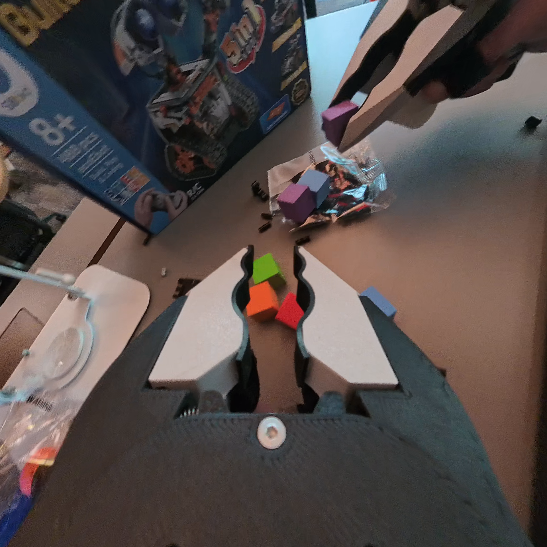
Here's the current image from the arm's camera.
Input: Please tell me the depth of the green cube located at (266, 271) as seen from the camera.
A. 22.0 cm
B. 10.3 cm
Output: A
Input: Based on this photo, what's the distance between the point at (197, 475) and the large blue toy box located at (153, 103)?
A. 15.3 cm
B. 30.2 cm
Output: B
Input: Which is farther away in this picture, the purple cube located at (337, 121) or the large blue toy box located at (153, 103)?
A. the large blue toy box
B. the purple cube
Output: A
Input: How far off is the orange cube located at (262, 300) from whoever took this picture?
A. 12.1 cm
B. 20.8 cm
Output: B
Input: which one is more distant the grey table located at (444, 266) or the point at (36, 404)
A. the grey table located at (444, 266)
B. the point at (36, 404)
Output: B
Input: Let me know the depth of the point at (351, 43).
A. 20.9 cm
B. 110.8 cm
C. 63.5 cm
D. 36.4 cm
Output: D
